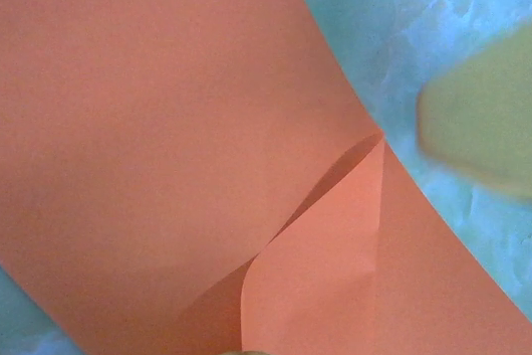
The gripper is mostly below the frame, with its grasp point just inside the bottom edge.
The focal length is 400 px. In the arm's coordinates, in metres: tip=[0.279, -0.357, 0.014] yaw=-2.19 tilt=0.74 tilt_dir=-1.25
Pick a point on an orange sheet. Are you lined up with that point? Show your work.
Orange sheet: at (163, 152)
Going straight down, the gripper lands at: (241, 347)
Offset right in the picture ≈ -0.020 m
Offset up in the picture ≈ 0.046 m
Picture right, in the arm's axes = (cos(yaw), sin(yaw)) = (cos(-2.19), sin(-2.19)) = (-0.580, -0.814)
Picture up, in the arm's axes = (-sin(yaw), cos(yaw)) = (0.814, -0.580)
Move = offset right × picture right + offset up × picture up = -0.020 × (-0.580, -0.814) + 0.046 × (0.814, -0.580) = (0.049, -0.010) m
New position = tip + move = (0.279, -0.357) + (0.049, -0.010) = (0.328, -0.367) m
Length of the move = √(0.049² + (-0.010)²) = 0.050 m
Lined up (within 0.02 m)? 0.050 ≥ 0.02, so no
